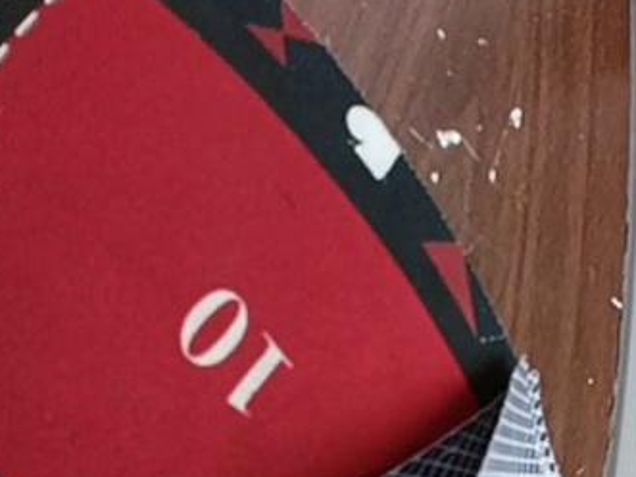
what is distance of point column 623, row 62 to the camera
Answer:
About 23.8 cm.
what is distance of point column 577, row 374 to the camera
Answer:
About 16.5 cm.
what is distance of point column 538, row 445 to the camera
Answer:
About 12.6 cm.
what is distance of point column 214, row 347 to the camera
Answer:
About 9.9 cm.
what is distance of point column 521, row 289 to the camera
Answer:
About 15.7 cm.
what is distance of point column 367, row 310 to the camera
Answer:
About 12.0 cm.
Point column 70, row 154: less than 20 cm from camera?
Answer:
yes
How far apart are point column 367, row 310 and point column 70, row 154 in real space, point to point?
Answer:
Just about 6.0 cm.
